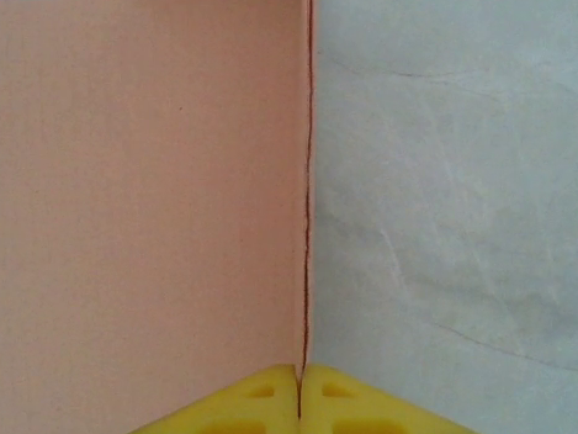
Prompt: From where the camera sits, does pixel <292, 417> lie nearer than pixel <218, 292>? Reply YES or NO.
Response: YES

Prompt: 10 in — is pixel <28, 305> closer than that to the camera? Reply YES or NO.
Response: YES

Prompt: Check: pixel <44, 411> nearer than 4.1 in to camera? Reply YES or NO.
Response: NO

Prompt: Looking at this photo, what's the depth of pixel <483, 316>, in inches?
Response: Around 5.6 in.

Prompt: Quick one: depth of pixel <49, 204>, in inches?
Response: It's about 5.0 in away.

Prompt: How far is pixel <387, 312> from me, looking through this camera, in inches?
Response: Its depth is about 5.5 in.

